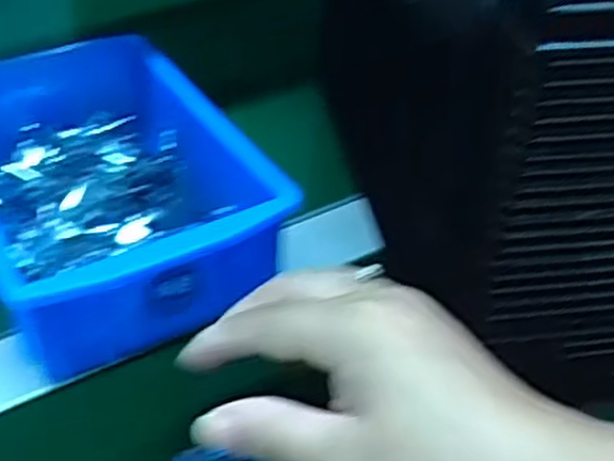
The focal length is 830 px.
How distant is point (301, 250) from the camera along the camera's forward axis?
0.457 metres

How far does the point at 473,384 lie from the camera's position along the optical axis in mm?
251

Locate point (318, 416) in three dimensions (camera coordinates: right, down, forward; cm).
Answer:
(0.4, 6.0, 26.6)

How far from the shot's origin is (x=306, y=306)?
27.7 centimetres

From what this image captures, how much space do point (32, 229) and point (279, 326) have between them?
17.5 cm

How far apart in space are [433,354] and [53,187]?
0.243 metres

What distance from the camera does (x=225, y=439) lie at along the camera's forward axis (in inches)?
10.82

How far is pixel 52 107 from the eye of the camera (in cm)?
47.6

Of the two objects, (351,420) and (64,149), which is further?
(64,149)

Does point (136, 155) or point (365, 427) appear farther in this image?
point (136, 155)

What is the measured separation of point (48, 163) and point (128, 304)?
0.377ft

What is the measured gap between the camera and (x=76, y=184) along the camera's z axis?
421 mm

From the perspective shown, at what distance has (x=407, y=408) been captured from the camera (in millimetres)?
251

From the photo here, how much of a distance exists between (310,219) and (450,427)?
0.776 ft

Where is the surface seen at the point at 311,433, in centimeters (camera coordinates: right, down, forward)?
(0.1, 6.4, 26.2)

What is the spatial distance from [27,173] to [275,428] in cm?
23.2

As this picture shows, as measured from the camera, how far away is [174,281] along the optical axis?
36.4 cm

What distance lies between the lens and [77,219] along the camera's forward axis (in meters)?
0.407

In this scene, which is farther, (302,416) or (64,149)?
(64,149)

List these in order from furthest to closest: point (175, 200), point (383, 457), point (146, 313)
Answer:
point (175, 200)
point (146, 313)
point (383, 457)

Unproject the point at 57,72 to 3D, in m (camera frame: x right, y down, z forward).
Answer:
(-0.147, -0.093, 0.479)

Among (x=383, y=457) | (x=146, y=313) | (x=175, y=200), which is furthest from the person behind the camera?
(x=175, y=200)
